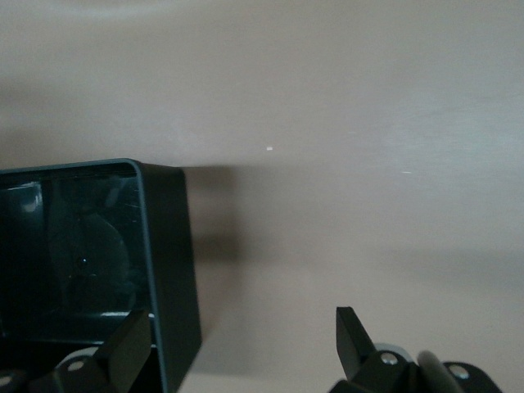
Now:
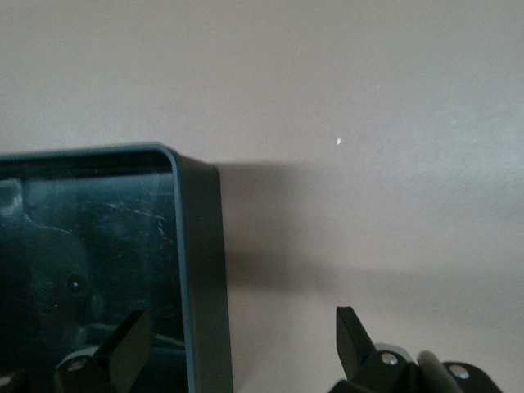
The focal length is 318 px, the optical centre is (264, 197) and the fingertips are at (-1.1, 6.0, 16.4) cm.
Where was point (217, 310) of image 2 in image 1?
[184, 284]
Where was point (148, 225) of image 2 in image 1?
[134, 215]
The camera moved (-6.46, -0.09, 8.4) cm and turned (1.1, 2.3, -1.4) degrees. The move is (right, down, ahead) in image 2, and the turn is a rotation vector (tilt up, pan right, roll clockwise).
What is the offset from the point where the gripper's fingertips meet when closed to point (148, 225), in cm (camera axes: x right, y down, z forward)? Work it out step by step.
Match in image 1: (134, 215)
Lens distortion: small
Corrected for the turn = (134, 215) rotated by (-1.1, -2.3, 1.4) degrees = (118, 218)
Shift in x = 118 − 148 = -30 px
Pixels from centre = 118 − 264 = -146 px
Depth = (focal length × move right − pixels from centre × move ahead) ÷ shift = (318 × (-6.46) − (-146) × 8.4) ÷ (-30) = (-2054.28 − (-1226.4)) ÷ (-30) = -827.88 ÷ (-30) = 27.6 cm
Right of the camera = (x − centre x) × depth ÷ focal length = (148 − 264) × 27.6 ÷ 318 = -10.1 cm
Down from the camera = (y − centre y) × depth ÷ focal length = (225 − 197) × 27.6 ÷ 318 = 2.4 cm
Offset = (right, down, depth) − fingertips = (-10.1, 2.4, 27.6) − (-1.1, 6.0, 16.4) = (-9.0, -3.6, 11.2) cm
Between the fingers? no
